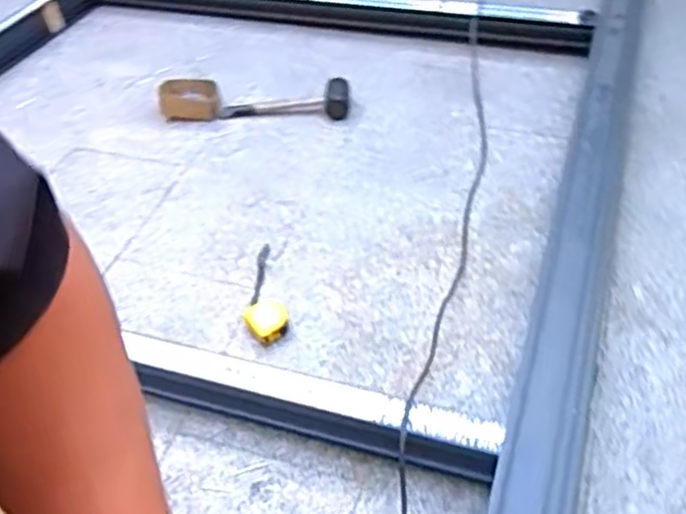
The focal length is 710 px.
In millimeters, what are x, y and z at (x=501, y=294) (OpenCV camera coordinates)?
(278, 66, 1241)

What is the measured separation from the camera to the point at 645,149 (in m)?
1.47

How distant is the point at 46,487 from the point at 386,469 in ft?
2.45

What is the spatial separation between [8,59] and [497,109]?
4.244 ft

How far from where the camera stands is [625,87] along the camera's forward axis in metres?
1.58

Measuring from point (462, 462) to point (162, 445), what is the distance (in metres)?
0.44

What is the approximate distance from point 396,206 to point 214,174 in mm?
399

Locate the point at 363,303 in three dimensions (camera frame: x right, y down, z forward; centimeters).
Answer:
(3.6, 8.1, 124.4)

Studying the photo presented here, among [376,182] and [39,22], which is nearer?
[376,182]

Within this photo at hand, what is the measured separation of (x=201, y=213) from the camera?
1.43m

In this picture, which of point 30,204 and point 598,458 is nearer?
point 30,204

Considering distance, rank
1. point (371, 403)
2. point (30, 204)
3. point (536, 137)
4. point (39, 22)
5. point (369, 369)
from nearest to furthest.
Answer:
1. point (30, 204)
2. point (371, 403)
3. point (369, 369)
4. point (536, 137)
5. point (39, 22)

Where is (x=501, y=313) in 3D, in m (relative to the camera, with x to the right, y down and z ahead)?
(0.271, 0.097, 1.208)

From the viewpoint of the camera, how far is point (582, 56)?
1736 mm

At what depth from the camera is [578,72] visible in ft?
5.47

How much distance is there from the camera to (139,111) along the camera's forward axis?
1714mm

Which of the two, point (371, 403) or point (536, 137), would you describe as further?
point (536, 137)

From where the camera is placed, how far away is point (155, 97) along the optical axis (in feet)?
5.68

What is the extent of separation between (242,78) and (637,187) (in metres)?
0.98

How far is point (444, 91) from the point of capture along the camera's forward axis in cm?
170.2

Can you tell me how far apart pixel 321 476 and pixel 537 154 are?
2.763 feet

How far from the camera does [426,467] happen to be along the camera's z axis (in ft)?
3.24

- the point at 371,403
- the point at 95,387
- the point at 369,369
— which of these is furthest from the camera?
the point at 369,369
